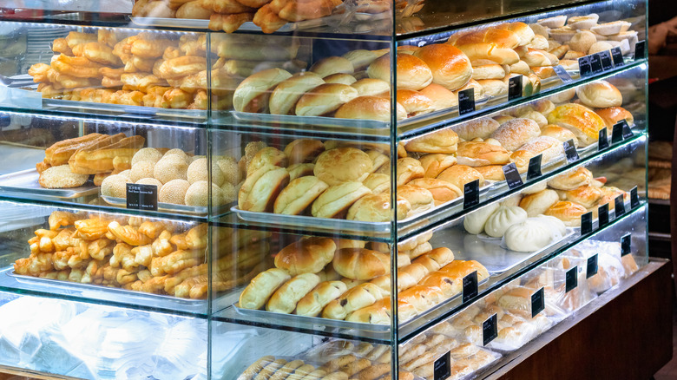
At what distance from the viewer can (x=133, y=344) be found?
2.37m

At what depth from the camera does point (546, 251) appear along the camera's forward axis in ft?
9.03

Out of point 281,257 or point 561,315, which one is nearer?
point 281,257

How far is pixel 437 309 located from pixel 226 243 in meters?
0.61

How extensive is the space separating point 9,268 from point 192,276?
735 mm

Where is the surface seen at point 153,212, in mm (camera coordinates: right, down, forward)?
(-532, 66, 2244)

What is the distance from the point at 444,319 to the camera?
83.8 inches

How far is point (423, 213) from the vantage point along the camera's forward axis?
6.84 ft

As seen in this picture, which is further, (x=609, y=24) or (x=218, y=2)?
(x=609, y=24)

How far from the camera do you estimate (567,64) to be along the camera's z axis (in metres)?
3.00

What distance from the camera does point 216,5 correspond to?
2.06 m

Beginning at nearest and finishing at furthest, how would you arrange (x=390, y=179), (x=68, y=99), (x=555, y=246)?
(x=390, y=179) → (x=68, y=99) → (x=555, y=246)

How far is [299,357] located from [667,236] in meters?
3.31

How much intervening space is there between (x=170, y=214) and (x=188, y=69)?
413 mm

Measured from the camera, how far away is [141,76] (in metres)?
2.24

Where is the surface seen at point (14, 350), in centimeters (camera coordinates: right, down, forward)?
(-105, 52, 252)

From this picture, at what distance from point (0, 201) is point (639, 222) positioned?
101 inches

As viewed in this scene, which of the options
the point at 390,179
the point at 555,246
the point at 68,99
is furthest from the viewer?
the point at 555,246

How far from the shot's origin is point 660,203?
15.5ft

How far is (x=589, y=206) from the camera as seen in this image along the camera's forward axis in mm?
3092

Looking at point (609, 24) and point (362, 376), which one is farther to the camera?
point (609, 24)

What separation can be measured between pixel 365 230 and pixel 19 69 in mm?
1236

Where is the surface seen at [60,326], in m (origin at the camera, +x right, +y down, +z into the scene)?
(-0.88, 0.43, 2.48)
